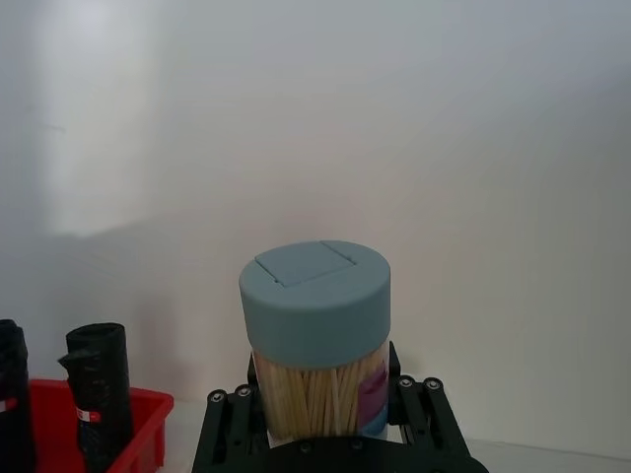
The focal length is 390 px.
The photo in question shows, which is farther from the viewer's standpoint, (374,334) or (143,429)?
(143,429)

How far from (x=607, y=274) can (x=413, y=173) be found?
0.24 m

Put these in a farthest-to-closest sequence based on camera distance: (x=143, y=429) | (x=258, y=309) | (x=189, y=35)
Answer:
(x=189, y=35) > (x=143, y=429) > (x=258, y=309)

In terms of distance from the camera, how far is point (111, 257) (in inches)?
19.69

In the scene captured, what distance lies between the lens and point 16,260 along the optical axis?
1.702 feet

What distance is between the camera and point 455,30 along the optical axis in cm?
39.3

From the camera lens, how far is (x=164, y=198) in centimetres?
47.6

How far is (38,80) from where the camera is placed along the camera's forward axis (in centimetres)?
47.0

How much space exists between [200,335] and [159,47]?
35.2cm

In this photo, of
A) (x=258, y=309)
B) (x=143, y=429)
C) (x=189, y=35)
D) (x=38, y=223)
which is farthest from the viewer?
(x=38, y=223)

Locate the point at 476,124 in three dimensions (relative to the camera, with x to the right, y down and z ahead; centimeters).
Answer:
(17.3, -11.9, 40.8)

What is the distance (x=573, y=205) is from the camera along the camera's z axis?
1.343ft

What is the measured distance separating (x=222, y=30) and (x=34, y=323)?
0.46 meters

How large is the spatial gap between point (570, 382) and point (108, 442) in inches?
19.49

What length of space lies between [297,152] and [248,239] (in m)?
0.12

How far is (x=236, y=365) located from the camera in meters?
0.51

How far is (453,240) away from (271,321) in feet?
1.23

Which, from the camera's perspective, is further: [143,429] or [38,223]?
[38,223]

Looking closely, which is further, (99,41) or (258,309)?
(99,41)

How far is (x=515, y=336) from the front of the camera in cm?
44.6

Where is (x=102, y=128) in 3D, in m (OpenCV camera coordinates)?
(-0.258, -0.133, 0.470)

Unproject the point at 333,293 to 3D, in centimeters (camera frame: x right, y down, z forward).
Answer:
(0.5, 1.5, 10.5)

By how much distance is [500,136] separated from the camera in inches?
16.04
